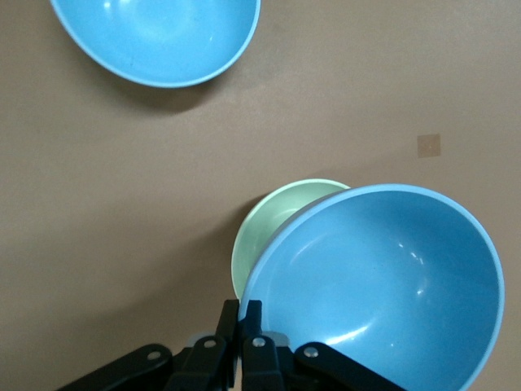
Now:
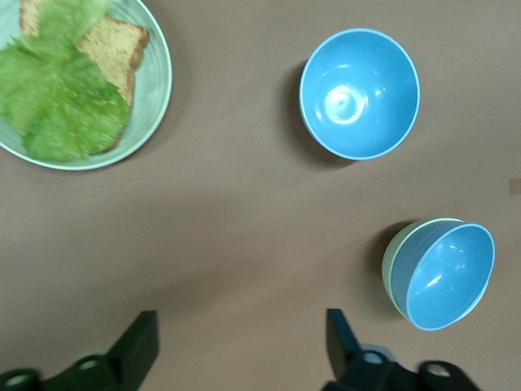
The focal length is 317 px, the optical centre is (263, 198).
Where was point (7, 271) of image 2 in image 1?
out of view
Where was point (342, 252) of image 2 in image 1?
[184, 240]
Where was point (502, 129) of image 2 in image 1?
[403, 68]
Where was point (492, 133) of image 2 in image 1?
[391, 73]
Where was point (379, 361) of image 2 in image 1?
on the gripper
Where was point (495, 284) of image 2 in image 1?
hidden
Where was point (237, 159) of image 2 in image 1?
out of view
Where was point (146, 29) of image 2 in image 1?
out of view
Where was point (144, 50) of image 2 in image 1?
out of view
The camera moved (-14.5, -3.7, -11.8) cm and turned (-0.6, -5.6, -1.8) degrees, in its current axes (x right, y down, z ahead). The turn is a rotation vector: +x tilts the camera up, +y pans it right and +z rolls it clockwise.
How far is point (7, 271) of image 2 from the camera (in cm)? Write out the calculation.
Match in image 1: out of view, so can't triangulate
Estimated depth ~ 34.4 cm
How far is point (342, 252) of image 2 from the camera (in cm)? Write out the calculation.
Match in image 1: (184, 240)
Lens distortion: small
With the camera's turn undone = (184, 240) rotated by (0.6, 5.6, 1.8) degrees = (215, 234)
Parallax in x = 215 - 342 = -127 px
Pixels from centre = 215 - 263 = -48 px
Depth = (focal length * move right - pixels from centre * move ahead) / parallax = (317 * (-14.5) - (-48) * (-11.8)) / (-127) = (-4596.5 - 566.4) / (-127) = -5162.9 / (-127) = 40.7 cm
